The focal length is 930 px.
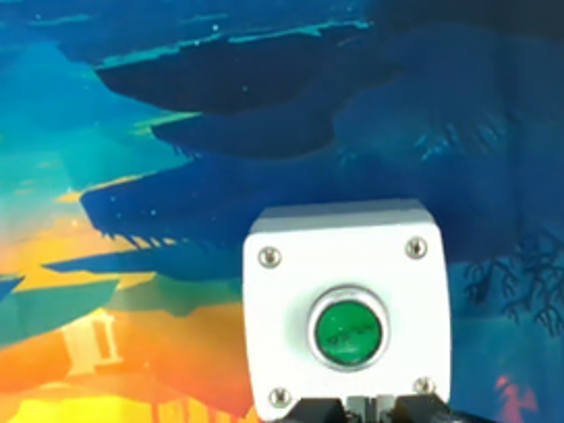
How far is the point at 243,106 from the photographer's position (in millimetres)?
401

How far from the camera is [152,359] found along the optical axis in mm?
419

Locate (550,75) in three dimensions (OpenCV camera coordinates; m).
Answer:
(0.115, -0.058, 0.391)

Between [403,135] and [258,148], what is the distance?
0.205 feet

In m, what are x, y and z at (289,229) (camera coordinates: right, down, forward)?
(0.003, 0.006, 0.340)

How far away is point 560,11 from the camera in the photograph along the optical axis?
0.386 m

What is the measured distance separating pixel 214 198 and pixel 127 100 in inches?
2.17

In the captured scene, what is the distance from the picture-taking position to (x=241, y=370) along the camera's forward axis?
0.417m

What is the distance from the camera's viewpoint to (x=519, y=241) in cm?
40.2

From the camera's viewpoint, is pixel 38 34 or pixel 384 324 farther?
pixel 38 34

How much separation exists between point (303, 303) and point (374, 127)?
0.099 metres

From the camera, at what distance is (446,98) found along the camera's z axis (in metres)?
0.395

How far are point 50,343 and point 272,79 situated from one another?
0.149 meters

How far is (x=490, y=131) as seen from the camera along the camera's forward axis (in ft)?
1.298

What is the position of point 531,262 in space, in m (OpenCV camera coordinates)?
(0.109, 0.022, 0.403)

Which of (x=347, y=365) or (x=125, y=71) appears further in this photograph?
(x=125, y=71)

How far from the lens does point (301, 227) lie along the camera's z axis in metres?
0.343

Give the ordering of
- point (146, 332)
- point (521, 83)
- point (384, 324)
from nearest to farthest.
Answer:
1. point (384, 324)
2. point (521, 83)
3. point (146, 332)

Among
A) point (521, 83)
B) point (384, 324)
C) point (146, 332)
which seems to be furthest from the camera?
point (146, 332)

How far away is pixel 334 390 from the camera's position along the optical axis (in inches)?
13.37

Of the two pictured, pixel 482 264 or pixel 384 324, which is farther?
pixel 482 264

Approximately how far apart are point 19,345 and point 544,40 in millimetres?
261
